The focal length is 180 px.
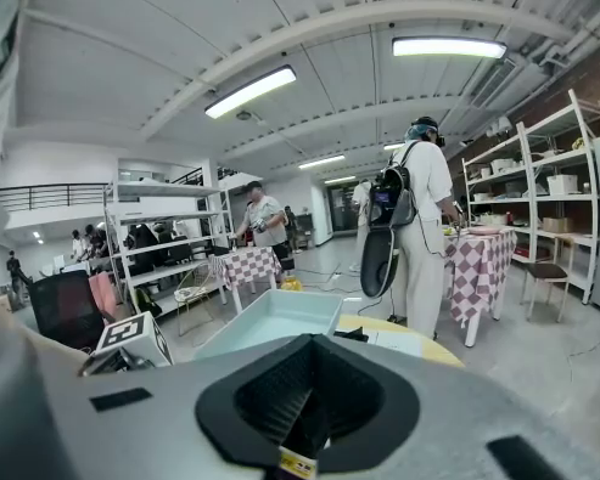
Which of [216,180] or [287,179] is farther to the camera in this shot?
[287,179]

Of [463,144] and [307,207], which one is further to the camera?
[307,207]

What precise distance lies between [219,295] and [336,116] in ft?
12.347

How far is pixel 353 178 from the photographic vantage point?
558.1 cm

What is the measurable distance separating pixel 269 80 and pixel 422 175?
1.775m

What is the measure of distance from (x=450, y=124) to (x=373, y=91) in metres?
2.347

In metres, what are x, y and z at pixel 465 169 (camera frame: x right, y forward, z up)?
(3.530, 2.968, 1.567)

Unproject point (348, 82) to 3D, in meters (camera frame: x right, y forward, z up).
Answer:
(0.654, 2.099, 2.255)

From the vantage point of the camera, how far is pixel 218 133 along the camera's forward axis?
309.2cm

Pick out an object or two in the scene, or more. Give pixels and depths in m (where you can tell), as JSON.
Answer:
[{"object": "pan", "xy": [267, 321], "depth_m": 0.334}, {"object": "backpack", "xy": [388, 207]}]

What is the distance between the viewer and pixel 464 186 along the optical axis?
3.608m

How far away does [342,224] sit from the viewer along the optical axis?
590.4cm

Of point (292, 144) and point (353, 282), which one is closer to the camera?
point (353, 282)

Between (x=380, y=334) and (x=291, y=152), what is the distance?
16.067ft

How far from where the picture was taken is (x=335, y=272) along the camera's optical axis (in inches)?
126.91

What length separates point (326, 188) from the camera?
231.92 inches

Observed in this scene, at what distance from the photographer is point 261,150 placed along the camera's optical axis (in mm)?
4101

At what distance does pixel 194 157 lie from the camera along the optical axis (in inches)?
132.90
